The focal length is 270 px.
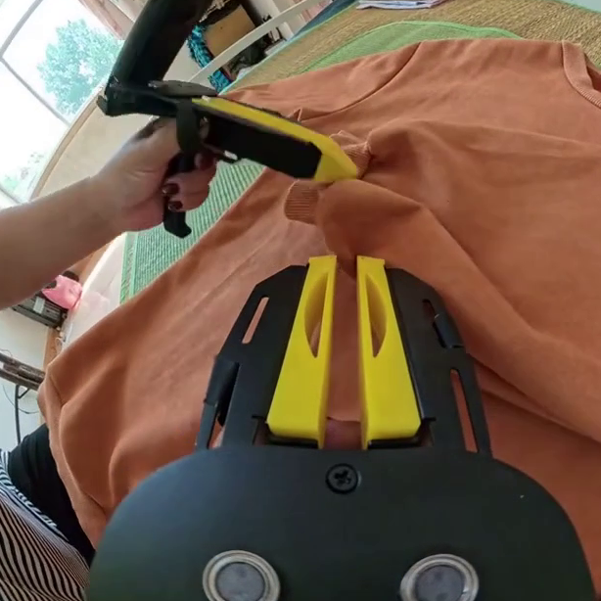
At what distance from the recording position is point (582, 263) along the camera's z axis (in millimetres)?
130

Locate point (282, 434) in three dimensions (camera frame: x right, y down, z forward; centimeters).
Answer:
(-0.5, 3.3, 6.5)

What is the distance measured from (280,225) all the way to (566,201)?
0.28 metres

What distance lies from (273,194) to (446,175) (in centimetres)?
20.2

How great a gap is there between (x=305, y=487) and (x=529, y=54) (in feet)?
1.61

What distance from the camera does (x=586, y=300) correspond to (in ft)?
0.41

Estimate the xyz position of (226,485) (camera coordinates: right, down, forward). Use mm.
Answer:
(-16, 38, 49)

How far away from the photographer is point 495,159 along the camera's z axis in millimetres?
190

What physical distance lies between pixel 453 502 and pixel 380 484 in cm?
1.5

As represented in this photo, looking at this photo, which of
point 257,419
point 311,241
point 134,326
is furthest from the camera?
point 134,326

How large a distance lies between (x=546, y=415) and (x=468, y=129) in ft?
0.87

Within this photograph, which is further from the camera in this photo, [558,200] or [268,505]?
[558,200]

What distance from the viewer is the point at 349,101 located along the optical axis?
1.079 feet

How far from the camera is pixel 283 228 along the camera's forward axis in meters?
0.29

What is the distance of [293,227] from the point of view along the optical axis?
0.931 ft

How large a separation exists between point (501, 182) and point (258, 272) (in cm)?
25.3

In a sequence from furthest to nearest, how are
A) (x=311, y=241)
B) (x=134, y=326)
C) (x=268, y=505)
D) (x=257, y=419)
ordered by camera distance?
1. (x=134, y=326)
2. (x=311, y=241)
3. (x=257, y=419)
4. (x=268, y=505)

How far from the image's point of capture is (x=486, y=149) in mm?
196

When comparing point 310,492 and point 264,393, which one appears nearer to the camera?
point 310,492

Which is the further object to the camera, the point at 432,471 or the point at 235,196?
the point at 235,196

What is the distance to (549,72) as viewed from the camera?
0.543ft

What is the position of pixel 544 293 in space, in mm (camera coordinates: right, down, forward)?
(171, 0, 144)

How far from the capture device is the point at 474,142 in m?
0.20
